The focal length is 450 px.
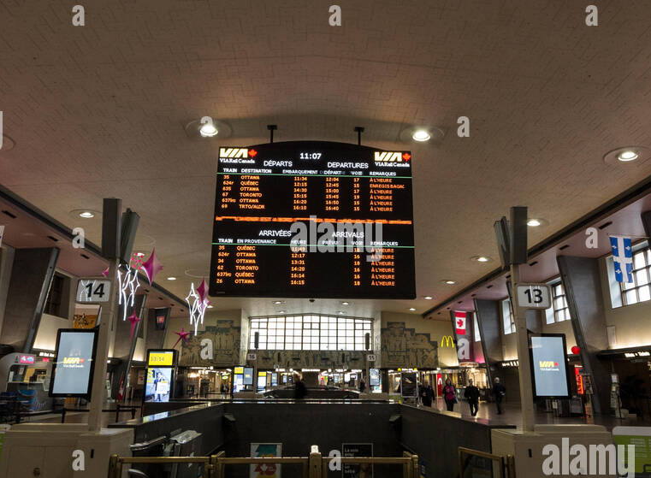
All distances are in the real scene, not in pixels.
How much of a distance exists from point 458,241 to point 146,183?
377 inches

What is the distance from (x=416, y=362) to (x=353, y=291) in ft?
87.1

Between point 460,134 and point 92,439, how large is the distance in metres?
7.47

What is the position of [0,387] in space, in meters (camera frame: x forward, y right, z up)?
(14.99, -10.79, -5.01)

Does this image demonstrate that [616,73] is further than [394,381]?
No

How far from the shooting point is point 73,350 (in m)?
6.31

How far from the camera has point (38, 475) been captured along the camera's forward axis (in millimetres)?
3592

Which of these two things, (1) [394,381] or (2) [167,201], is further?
(1) [394,381]

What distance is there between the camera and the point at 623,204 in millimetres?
11601

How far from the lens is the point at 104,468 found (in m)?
3.45

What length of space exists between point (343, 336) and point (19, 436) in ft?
103

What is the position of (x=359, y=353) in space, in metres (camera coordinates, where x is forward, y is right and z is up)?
(32.61, 2.55, -8.52)

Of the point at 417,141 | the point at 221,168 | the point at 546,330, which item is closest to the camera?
the point at 221,168

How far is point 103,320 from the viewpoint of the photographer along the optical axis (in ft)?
13.0

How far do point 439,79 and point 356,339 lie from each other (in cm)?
2903

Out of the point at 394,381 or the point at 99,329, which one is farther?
the point at 394,381

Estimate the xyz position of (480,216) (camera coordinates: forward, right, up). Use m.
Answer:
(12.66, 4.33, 0.56)

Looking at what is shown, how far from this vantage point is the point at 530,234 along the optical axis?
1465cm

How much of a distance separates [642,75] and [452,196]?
196 inches

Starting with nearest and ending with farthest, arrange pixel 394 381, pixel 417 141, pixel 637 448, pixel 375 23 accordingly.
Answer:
pixel 637 448
pixel 375 23
pixel 417 141
pixel 394 381

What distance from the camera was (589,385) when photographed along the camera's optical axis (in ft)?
52.7

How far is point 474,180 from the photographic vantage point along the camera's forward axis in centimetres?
1046

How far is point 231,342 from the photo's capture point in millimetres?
31226
